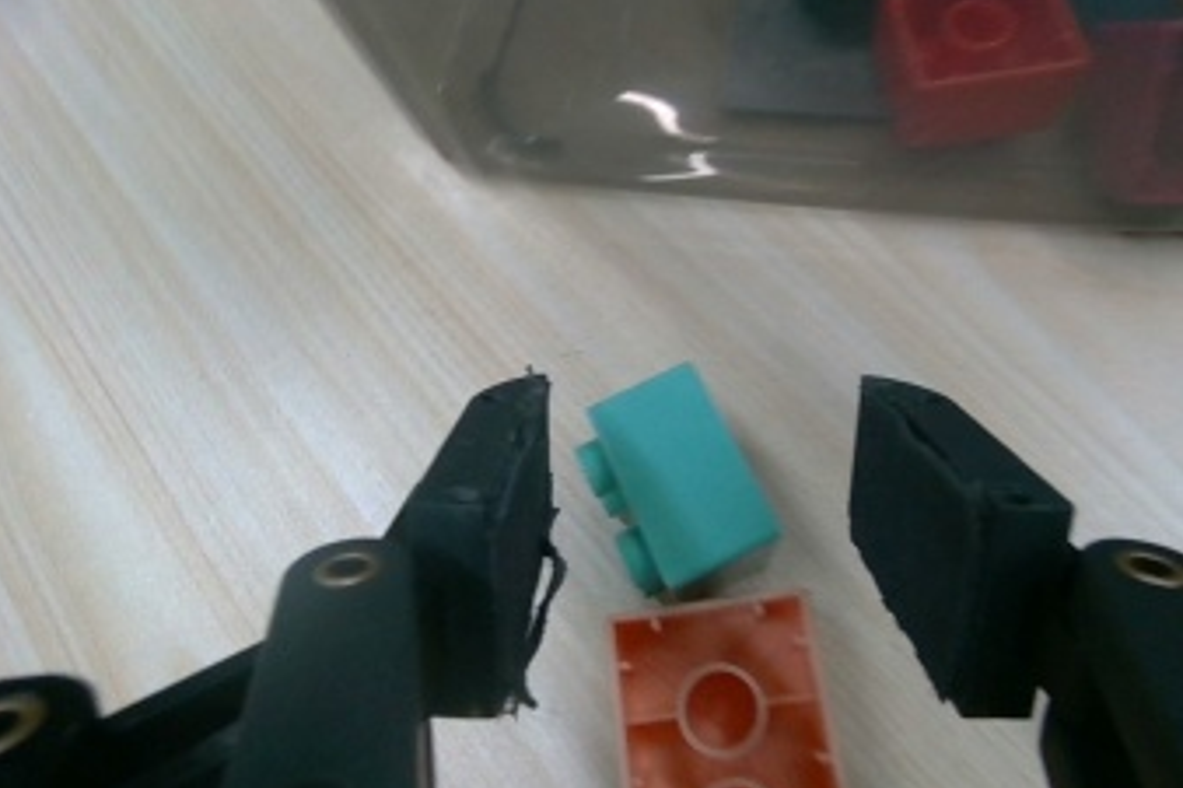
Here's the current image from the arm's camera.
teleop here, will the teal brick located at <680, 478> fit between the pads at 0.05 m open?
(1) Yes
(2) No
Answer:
1
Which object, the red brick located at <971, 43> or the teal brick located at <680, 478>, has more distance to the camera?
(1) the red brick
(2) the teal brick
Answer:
1
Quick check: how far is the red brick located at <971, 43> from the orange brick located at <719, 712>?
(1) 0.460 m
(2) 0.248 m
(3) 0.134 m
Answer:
3
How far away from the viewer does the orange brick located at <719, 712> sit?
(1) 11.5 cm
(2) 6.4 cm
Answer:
1
